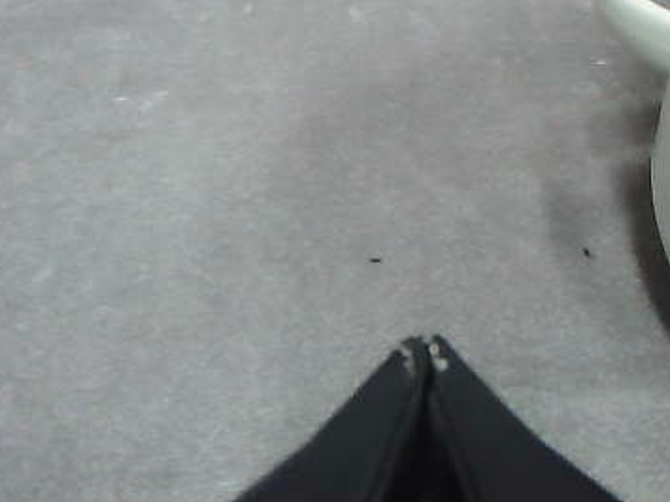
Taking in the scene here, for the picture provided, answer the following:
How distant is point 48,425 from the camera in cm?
26.4

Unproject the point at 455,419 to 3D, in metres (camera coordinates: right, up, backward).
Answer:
(0.014, -0.020, -0.102)

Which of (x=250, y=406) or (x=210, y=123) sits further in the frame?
(x=210, y=123)

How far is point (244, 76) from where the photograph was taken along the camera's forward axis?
1.334 ft

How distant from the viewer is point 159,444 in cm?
25.4

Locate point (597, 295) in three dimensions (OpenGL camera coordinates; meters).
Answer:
(0.086, -0.015, -0.275)

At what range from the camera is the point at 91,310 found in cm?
29.8

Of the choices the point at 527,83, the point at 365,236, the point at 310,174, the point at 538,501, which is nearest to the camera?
the point at 538,501

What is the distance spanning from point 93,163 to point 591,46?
0.232 meters

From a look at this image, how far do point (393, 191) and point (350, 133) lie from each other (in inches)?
1.78

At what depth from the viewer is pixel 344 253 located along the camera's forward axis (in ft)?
1.001

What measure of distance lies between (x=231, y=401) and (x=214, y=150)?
135 millimetres

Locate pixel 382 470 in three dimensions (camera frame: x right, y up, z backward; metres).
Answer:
(0.005, -0.023, -0.091)

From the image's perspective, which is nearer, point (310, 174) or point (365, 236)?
point (365, 236)

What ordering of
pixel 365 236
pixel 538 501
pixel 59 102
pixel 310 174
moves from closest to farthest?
pixel 538 501, pixel 365 236, pixel 310 174, pixel 59 102

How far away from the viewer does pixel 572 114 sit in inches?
13.99

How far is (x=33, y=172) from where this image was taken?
1.191 feet

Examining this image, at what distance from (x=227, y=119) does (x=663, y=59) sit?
243 mm

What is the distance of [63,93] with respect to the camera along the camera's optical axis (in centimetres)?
41.0

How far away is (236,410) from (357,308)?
0.052m

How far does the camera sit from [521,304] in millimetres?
277

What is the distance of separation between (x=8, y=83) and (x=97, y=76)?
4.1cm
